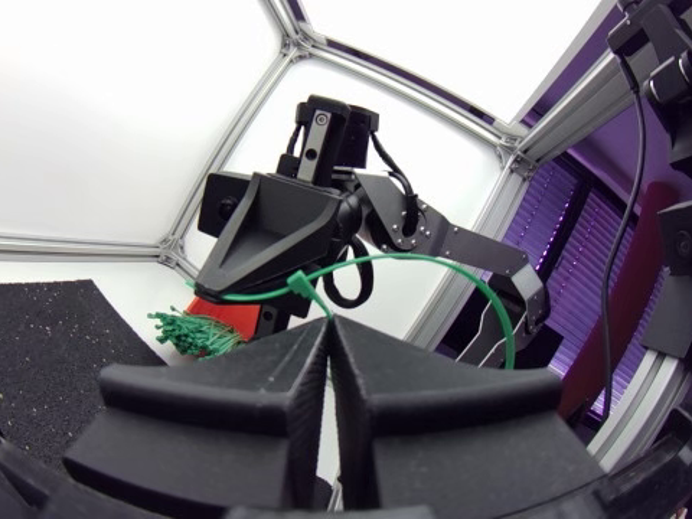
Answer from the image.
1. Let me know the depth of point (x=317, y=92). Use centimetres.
83.6 centimetres
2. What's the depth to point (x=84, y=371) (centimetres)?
32.7 centimetres
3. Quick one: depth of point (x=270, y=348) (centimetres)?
6.9 centimetres
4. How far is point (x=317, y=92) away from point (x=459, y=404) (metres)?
0.939 metres
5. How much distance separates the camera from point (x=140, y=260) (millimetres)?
766 millimetres
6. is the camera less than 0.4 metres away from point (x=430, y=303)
no
